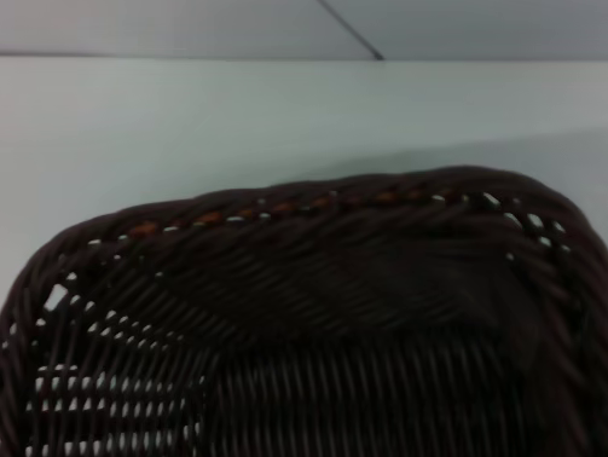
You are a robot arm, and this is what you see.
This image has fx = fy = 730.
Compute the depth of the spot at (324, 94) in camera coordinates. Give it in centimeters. ~36.0 centimetres
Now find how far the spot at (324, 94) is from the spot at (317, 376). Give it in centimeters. ~13.7 centimetres
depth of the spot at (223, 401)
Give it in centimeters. ~33.1 centimetres
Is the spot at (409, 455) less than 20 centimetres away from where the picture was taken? no
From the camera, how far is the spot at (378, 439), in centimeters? ~30.2 centimetres
